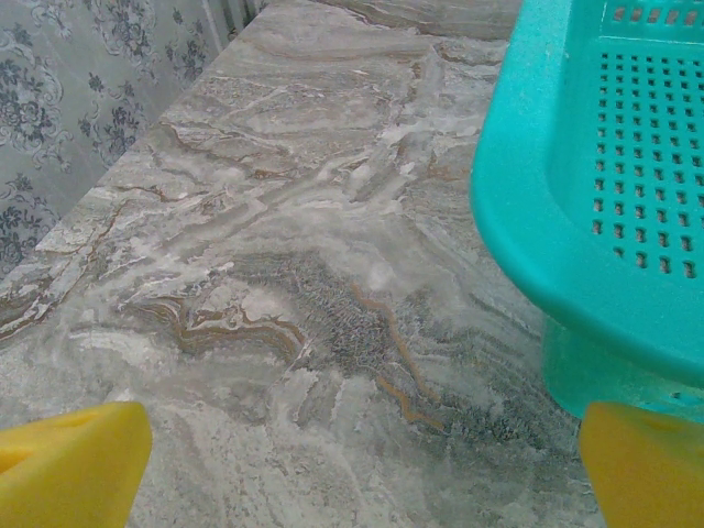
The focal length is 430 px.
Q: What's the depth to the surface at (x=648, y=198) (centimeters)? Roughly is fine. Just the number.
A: 20
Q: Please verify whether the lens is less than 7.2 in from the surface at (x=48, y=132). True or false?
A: False.
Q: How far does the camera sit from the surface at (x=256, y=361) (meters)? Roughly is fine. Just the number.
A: 0.17
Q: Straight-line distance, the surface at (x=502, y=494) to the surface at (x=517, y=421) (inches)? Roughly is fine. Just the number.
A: 1
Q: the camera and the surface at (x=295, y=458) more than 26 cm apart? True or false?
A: False.
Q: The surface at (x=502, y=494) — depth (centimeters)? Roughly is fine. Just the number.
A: 14
